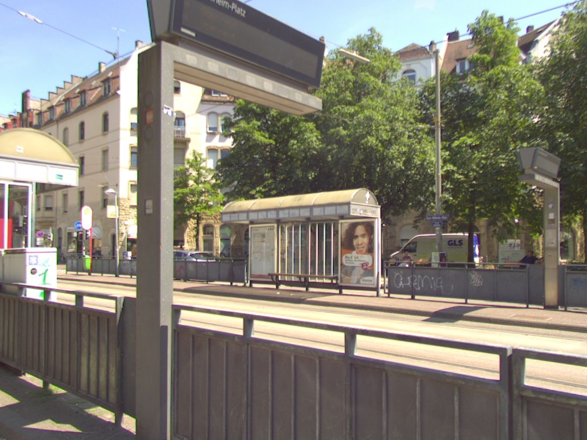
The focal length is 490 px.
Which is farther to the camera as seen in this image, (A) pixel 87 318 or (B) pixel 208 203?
(B) pixel 208 203

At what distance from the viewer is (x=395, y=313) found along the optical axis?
423 inches

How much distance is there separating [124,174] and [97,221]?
18.9 feet

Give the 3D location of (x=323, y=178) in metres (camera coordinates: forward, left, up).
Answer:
(26.70, -1.62, 2.19)

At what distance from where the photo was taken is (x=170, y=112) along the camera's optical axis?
10.6ft

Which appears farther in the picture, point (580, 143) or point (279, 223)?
point (580, 143)

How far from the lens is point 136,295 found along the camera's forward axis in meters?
15.9

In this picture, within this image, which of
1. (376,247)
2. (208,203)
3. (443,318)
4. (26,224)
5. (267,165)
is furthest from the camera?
(208,203)

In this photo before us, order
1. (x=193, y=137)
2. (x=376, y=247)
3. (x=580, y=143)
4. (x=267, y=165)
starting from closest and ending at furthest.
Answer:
(x=376, y=247) → (x=580, y=143) → (x=267, y=165) → (x=193, y=137)

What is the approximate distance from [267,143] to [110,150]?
22423mm

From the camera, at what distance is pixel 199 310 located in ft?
38.5

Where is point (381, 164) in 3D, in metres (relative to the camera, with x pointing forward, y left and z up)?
(23.63, -4.27, 2.60)

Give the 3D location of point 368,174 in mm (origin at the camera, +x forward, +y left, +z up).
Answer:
(26089, -3995, 2350)

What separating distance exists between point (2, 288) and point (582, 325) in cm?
886

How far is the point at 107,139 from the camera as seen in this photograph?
4575 cm

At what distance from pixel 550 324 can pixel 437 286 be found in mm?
3589

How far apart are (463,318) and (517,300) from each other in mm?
1984

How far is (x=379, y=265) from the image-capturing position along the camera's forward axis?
13324 mm

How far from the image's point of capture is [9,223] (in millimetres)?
6813

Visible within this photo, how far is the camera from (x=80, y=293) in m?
3.97

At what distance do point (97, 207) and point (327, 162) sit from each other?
26928 millimetres

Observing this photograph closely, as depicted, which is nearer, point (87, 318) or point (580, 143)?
point (87, 318)

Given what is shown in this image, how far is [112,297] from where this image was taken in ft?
50.1
